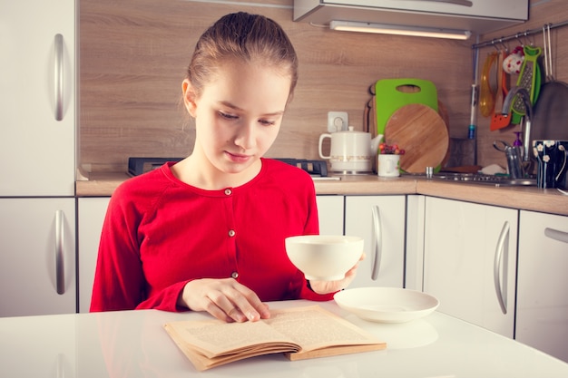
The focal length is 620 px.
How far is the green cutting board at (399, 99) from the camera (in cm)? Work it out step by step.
Edge pixels: (373, 106), (438, 106)
Physical size ≈ 29.2 cm
Size in pixels = 438 - 373 = 65 px
Depth = focal length · physical size / size in pixels = 620 · 29.2 / 65 = 278.5 cm
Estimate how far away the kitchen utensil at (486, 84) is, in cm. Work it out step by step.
Edge pixels: (490, 52), (486, 117)
Physical size ≈ 29.6 cm
Size in pixels = √((490 - 486)² + (117 - 52)²) = 65 px
Depth = focal length · physical size / size in pixels = 620 · 29.6 / 65 = 282.3 cm
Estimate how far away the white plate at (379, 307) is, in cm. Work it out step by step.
Edge pixels: (336, 303), (439, 303)
Physical size ≈ 14.7 cm
Size in pixels = 439 - 336 = 103 px
Depth = focal length · physical size / size in pixels = 620 · 14.7 / 103 = 88.5 cm
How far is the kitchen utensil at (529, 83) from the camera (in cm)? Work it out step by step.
Edge pixels: (535, 46), (519, 123)
Physical size ≈ 31.8 cm
Size in pixels = √((535 - 519)² + (123 - 46)²) = 79 px
Depth = focal length · physical size / size in pixels = 620 · 31.8 / 79 = 249.6 cm
